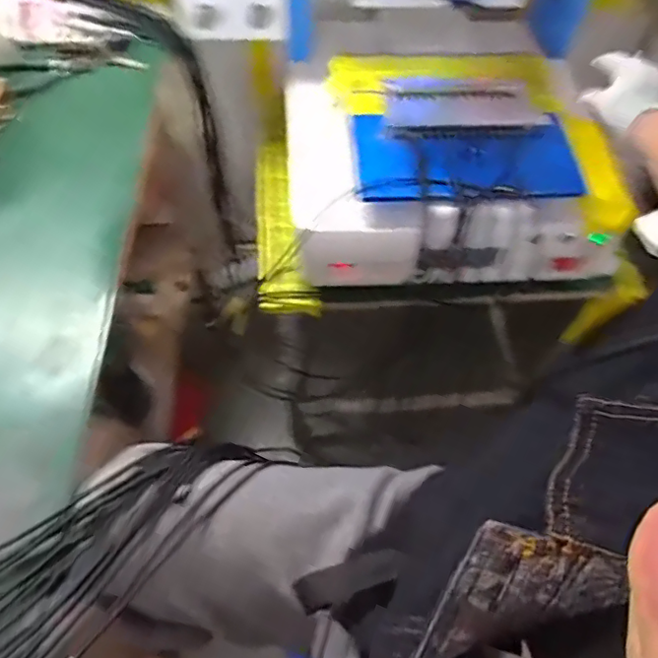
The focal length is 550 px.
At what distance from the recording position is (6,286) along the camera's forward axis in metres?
0.655

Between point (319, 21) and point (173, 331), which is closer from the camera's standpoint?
point (319, 21)

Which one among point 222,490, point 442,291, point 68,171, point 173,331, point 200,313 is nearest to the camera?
point 222,490

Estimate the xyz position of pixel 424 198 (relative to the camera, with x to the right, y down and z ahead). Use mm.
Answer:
(120, -165, 696)

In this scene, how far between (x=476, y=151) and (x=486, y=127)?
1.95 inches

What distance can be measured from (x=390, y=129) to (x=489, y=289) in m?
0.272

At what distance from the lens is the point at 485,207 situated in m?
0.697

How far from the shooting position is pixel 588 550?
19.6 cm

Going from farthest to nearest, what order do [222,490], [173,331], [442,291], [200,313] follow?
1. [200,313]
2. [173,331]
3. [442,291]
4. [222,490]

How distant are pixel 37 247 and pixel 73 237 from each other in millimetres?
43

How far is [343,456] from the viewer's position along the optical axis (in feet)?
4.240

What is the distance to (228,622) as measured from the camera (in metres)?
0.514

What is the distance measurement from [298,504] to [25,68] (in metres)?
0.691

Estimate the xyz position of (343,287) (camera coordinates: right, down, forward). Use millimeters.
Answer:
(21, -62, 812)

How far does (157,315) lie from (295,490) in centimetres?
66.3

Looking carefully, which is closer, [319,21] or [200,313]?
[319,21]

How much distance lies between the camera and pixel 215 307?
4.760ft

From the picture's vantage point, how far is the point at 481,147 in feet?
2.371

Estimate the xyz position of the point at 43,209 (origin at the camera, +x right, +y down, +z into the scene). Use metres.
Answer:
(-0.356, -0.149, 0.689)

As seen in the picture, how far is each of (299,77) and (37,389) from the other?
2.083 ft

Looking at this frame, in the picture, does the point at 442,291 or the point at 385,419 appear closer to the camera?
the point at 442,291

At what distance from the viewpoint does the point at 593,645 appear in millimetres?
205

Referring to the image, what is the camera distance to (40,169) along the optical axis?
0.700 meters
